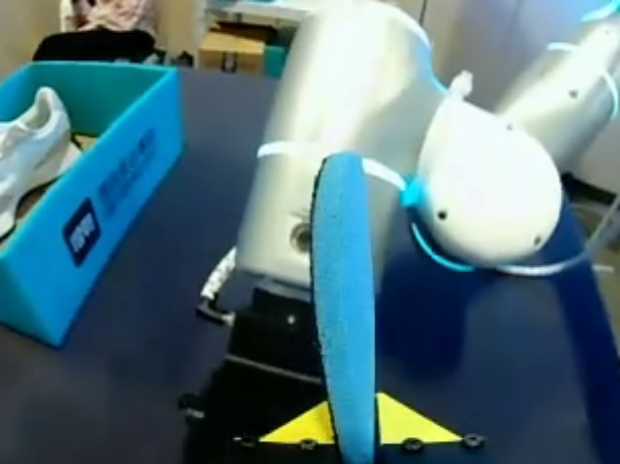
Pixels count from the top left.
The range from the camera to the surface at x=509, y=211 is 10 inches.
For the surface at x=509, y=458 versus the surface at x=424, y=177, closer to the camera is the surface at x=424, y=177.
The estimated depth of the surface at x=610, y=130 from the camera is 67 inches.
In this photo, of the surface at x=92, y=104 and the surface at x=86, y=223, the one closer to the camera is the surface at x=86, y=223.
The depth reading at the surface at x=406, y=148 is 10 inches.
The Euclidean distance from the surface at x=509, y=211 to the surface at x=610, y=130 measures 81 inches.
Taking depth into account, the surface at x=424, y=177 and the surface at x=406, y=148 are 1 inch apart.
